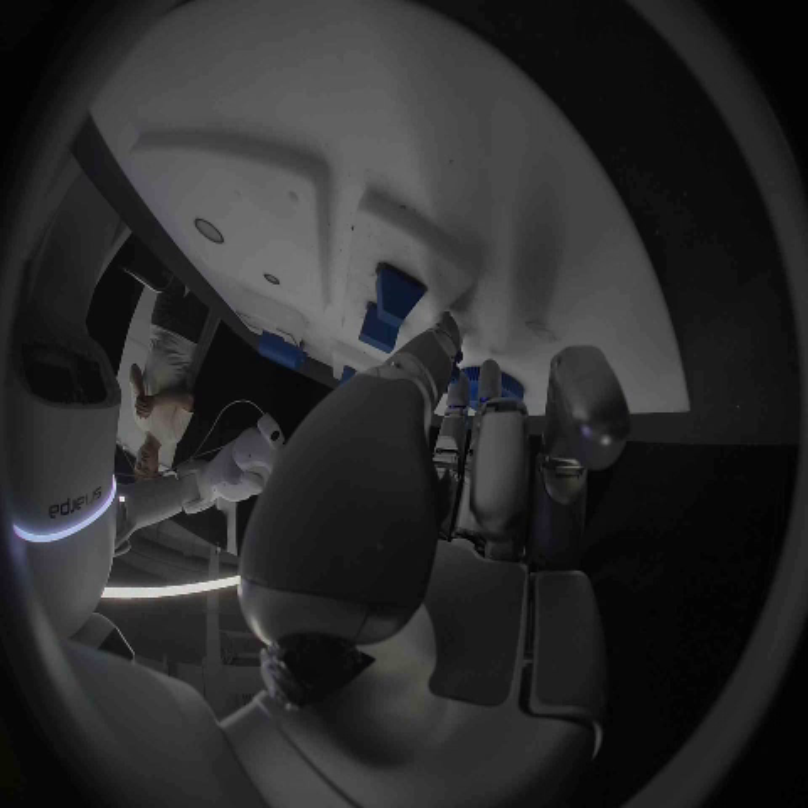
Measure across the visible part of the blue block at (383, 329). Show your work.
Actual size ≈ 1.9 cm
Edge pixels: (364, 321), (396, 335)
Size in pixels = √((396 − 364)² + (335 − 321)²) = 35 px
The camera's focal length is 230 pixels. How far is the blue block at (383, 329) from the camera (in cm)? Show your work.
Depth = focal length × actual size / size in pixels = 230 × 1.9 / 35 = 12.5 cm
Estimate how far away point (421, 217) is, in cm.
7.1
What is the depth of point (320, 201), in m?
0.067
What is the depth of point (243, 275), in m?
0.135
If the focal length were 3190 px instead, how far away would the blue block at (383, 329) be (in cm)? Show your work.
Depth = focal length × actual size / size in pixels = 3190 × 1.9 / 35 = 173.2 cm
